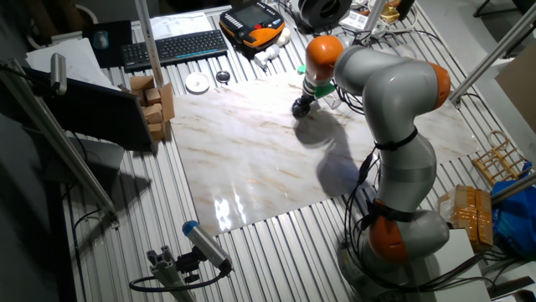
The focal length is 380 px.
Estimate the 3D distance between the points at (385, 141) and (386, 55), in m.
0.25
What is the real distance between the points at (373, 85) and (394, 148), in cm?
15.9
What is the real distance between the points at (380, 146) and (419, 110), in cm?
12.4
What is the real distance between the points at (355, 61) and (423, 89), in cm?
22.6
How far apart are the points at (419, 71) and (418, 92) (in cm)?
5.2
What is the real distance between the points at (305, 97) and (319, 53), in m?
0.32
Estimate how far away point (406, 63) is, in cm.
90.4
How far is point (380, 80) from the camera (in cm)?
86.6
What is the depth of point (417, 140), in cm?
89.7
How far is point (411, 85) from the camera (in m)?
0.85
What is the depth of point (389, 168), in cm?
94.1
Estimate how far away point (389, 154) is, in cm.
92.9
